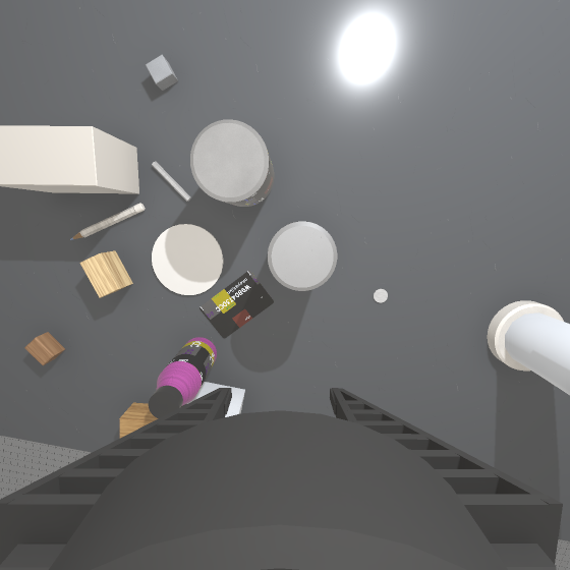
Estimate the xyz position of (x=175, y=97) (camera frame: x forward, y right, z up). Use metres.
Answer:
(0.412, -0.131, 0.224)

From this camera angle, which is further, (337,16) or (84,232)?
(84,232)

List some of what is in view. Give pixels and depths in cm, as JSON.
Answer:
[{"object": "coaster", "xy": [187, 260], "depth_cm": 44.3}, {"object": "block", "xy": [106, 273], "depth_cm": 41.2}, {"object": "coin", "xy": [380, 295], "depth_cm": 44.9}, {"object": "card", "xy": [236, 304], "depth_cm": 45.6}, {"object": "bottle", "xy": [182, 377], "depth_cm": 36.2}, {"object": "can", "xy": [301, 255], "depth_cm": 32.2}]

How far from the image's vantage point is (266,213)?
1.426ft

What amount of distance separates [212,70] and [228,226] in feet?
0.595

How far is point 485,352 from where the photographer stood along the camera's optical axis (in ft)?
1.518

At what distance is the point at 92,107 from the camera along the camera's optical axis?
1.364 feet

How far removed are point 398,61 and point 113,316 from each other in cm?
47.5

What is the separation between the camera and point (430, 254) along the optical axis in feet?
1.445

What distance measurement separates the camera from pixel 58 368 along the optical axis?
1.568 feet

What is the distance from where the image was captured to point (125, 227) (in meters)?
0.441

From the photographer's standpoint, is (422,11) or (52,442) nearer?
(422,11)

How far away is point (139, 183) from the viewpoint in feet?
1.414

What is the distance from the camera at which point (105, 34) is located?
0.401 meters

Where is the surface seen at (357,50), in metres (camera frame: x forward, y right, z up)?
(0.399, 0.084, 0.272)

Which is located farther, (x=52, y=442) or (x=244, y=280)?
(x=52, y=442)

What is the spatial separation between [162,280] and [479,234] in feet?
1.343

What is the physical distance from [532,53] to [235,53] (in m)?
0.343
